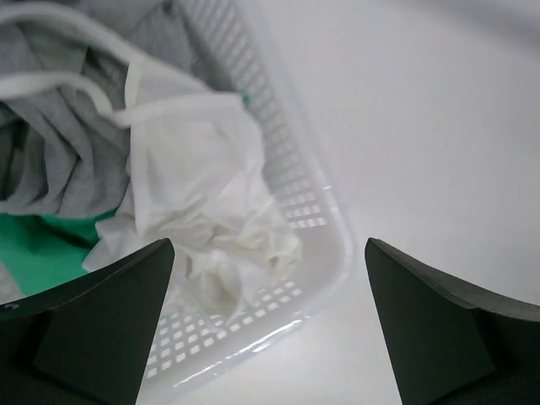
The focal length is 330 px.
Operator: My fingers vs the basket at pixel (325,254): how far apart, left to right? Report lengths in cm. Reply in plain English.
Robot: The side offset from the fingertips to the basket at pixel (325,254) works out to 4.2 centimetres to the right.
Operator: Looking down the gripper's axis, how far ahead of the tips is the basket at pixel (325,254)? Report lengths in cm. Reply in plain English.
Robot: The forward distance from the fingertips along the gripper's axis to the basket at pixel (325,254) is 5.1 centimetres.
